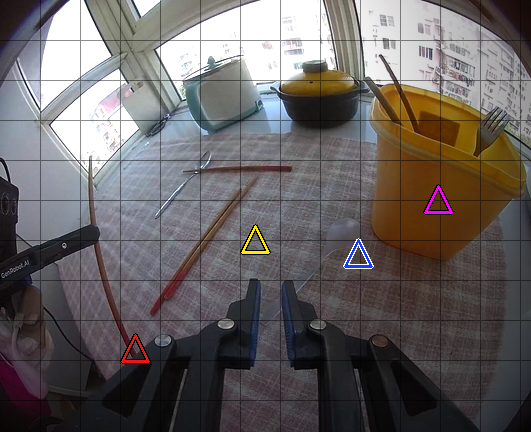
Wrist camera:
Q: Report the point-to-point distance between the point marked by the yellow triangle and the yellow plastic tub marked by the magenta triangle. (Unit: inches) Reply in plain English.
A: The distance separating the point marked by the yellow triangle and the yellow plastic tub marked by the magenta triangle is roughly 7.9 inches.
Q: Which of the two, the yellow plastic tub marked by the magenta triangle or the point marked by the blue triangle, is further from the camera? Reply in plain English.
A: Measured from the camera, the farther of the yellow plastic tub marked by the magenta triangle and the point marked by the blue triangle is the point marked by the blue triangle.
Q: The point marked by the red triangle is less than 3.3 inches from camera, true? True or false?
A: False
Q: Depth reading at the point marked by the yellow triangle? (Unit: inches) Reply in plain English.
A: From where the picture was taken, the point marked by the yellow triangle is about 9.8 inches away.
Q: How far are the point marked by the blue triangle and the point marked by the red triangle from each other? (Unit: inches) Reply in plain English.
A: The direct distance between the point marked by the blue triangle and the point marked by the red triangle works out to 12.3 inches.
